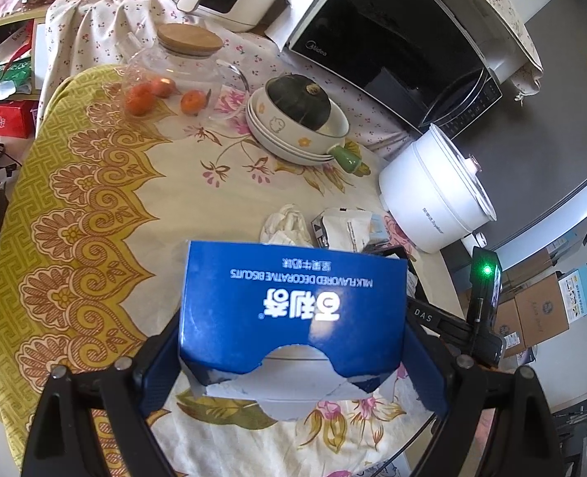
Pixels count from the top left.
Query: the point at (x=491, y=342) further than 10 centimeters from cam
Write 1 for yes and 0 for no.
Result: 1
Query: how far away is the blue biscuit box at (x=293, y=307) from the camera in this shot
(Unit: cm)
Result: Roughly 9.0 centimeters
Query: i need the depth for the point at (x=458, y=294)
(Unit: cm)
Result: Roughly 59.7 centimeters
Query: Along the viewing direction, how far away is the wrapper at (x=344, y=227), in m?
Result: Roughly 0.291 meters
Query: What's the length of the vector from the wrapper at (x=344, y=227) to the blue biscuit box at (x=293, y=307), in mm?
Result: Roughly 213 millimeters
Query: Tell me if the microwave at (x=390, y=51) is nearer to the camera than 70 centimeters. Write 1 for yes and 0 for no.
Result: 1
